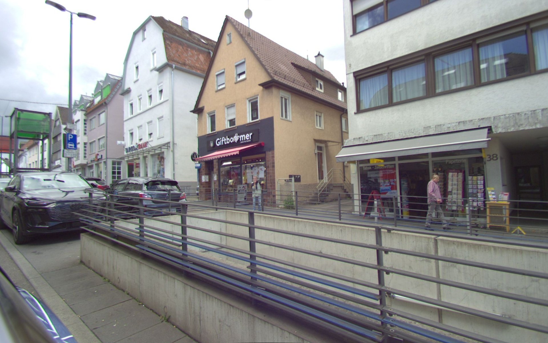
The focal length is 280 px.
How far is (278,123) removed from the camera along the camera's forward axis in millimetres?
15803

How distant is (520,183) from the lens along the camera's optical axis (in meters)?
15.5

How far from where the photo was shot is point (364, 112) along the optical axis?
40.0 feet

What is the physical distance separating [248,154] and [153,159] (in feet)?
39.8

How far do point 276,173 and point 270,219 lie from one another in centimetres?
437

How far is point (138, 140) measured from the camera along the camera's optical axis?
1071 inches

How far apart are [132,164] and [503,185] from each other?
35.2 metres

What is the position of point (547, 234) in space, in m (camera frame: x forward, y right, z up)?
(8.07, 7.87, -1.76)

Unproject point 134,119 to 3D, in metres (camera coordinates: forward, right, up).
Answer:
(27.80, -13.24, 4.79)

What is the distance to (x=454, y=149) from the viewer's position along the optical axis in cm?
835

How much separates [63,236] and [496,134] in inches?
497

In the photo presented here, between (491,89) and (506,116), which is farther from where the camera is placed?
(491,89)

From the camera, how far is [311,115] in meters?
18.4

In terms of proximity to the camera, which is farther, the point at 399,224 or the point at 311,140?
the point at 311,140

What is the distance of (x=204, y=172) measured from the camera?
19.8m

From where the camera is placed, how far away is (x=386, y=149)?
32.5 ft

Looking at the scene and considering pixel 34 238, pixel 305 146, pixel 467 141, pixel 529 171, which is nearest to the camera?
pixel 34 238

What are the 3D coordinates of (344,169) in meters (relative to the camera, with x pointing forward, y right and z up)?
(21.02, 5.48, 0.05)

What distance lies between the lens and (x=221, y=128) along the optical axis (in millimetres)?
18628

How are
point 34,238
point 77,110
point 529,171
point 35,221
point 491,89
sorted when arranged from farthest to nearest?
point 77,110
point 529,171
point 491,89
point 34,238
point 35,221

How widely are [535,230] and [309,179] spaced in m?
10.8

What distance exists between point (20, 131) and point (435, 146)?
2193cm

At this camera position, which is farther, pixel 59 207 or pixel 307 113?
pixel 307 113
